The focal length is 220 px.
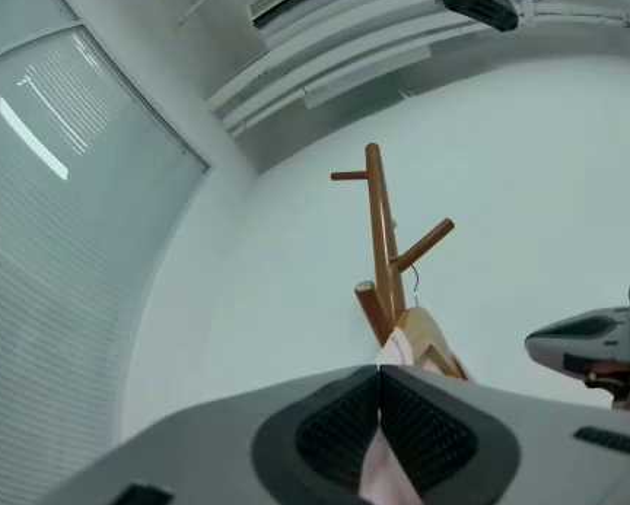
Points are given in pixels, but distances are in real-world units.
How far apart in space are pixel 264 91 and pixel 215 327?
110.6 cm

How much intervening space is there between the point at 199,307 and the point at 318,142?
0.977m

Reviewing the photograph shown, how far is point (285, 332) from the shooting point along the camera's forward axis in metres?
0.632

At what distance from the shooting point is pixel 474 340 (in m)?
0.327

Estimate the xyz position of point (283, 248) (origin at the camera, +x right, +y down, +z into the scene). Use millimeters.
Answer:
(-115, -13, 828)

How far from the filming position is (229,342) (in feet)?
2.510

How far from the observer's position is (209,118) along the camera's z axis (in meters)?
1.077

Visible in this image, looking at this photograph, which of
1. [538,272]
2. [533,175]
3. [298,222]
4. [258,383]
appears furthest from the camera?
[298,222]

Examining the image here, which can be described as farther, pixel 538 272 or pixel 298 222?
pixel 298 222

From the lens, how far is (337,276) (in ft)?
2.019

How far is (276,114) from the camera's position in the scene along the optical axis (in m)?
1.230

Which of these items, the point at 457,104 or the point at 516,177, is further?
the point at 457,104

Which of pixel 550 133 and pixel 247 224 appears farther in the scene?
pixel 247 224

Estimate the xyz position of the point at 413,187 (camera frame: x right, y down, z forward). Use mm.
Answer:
(288, -201, 603)

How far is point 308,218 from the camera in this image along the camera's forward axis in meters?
0.835

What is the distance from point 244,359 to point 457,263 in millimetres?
685

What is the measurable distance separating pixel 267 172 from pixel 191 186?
18.15 inches

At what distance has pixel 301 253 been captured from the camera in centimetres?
75.6

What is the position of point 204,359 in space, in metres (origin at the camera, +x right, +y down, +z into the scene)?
(-0.446, 0.406, 0.811)

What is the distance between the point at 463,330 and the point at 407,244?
0.255 m

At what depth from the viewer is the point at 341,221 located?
0.719 meters

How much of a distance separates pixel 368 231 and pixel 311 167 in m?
0.560

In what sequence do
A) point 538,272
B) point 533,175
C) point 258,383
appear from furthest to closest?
point 258,383 > point 533,175 > point 538,272
